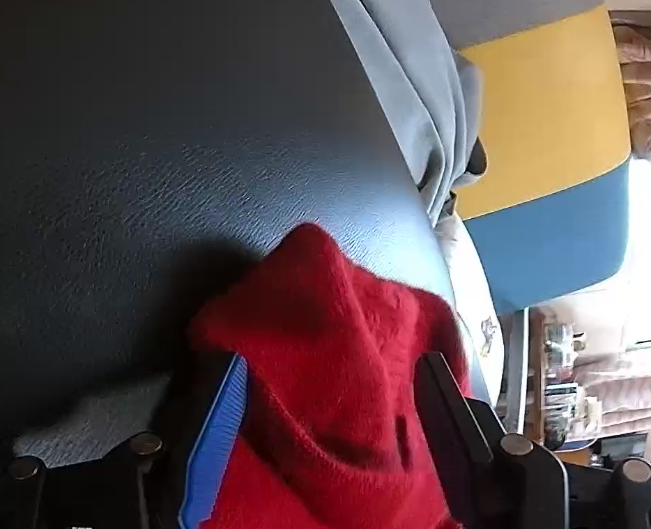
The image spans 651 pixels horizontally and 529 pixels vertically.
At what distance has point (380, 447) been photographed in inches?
5.53

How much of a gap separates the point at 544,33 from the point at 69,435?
2.963 ft

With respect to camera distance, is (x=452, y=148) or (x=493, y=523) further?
(x=452, y=148)

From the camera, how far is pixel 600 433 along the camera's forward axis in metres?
1.57

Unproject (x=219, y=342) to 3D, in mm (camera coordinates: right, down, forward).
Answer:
(-33, 25, 131)

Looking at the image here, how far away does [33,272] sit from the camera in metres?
0.10

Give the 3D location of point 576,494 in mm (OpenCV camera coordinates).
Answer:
(50, 47, 66)

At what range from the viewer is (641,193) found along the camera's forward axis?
1.10m

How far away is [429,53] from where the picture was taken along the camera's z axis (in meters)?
0.56

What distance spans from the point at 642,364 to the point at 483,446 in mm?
1989

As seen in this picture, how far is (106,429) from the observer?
10.8 centimetres

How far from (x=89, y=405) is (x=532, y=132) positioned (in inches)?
36.13

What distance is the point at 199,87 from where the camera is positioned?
0.516 ft

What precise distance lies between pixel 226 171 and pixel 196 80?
0.04m

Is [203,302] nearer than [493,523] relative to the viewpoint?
No

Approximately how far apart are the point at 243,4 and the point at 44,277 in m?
0.16

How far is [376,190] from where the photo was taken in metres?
0.29

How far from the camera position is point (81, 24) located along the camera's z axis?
11.0cm

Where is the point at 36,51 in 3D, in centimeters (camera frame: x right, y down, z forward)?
(-8.8, -6.3, 9.6)

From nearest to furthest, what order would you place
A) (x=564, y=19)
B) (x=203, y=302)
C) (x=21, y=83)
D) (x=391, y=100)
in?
(x=21, y=83), (x=203, y=302), (x=391, y=100), (x=564, y=19)

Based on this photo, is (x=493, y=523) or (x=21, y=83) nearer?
(x=493, y=523)

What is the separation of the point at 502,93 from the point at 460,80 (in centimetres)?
13.3

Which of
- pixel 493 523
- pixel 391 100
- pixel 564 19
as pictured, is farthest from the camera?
pixel 564 19
